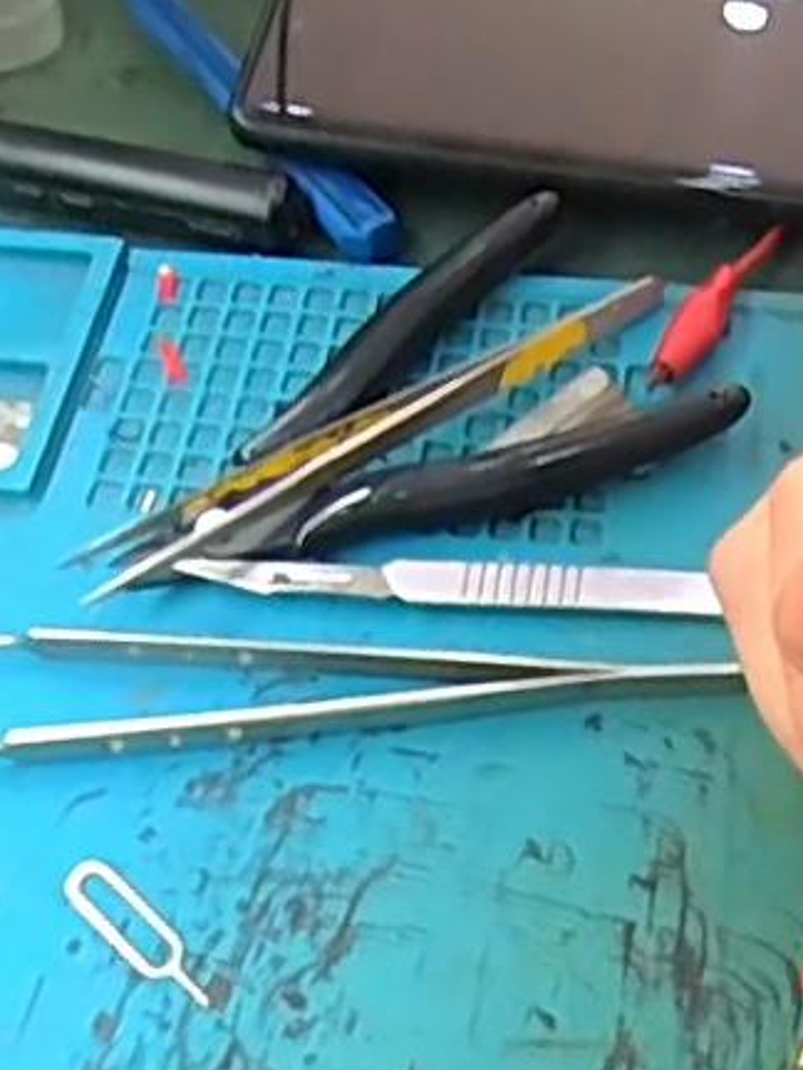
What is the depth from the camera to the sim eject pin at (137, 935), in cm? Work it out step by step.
Opposite edges: (73, 867), (209, 1009)
Real size across the line of sight ≈ 3.2 cm
Size in pixels = √((209 - 73)² + (1009 - 867)²) = 197 px
Focal length ≈ 1420 px
Distance from the camera = focal length × real size / size in pixels = 1420 × 3.2 / 197 = 23.1 cm
